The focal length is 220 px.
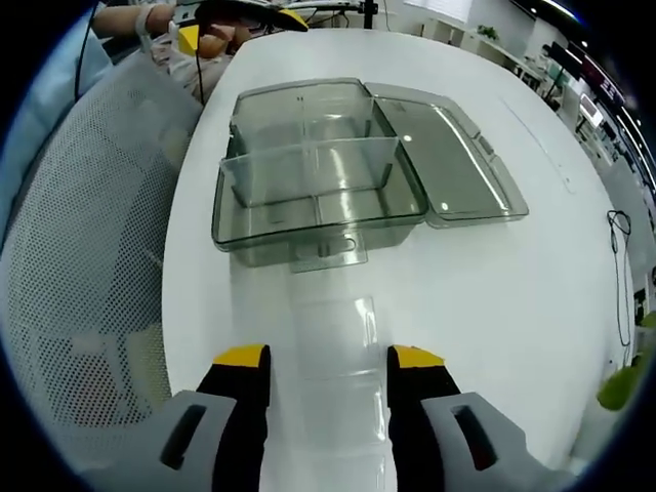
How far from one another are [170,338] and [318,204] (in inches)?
6.10

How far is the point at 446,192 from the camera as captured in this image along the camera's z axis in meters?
0.132

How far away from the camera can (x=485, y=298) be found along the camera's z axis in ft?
0.429

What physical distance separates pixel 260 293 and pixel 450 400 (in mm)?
123

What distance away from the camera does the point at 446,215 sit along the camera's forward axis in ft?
0.384

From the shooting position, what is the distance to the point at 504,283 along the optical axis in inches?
5.29

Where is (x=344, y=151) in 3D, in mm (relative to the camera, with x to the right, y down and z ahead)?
(10, -60, 122)

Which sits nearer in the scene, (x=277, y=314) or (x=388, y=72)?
(x=277, y=314)

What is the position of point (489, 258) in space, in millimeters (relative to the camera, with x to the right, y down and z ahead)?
(132, 7, 142)

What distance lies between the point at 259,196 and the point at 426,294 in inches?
5.43

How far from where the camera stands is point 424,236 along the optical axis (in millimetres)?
150

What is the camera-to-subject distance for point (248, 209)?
0.515 feet

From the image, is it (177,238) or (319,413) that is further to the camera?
(177,238)

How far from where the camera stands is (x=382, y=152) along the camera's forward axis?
0.410 feet

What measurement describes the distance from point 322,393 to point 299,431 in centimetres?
3.3

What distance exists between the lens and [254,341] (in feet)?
0.409

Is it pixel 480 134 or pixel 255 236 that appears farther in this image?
pixel 480 134
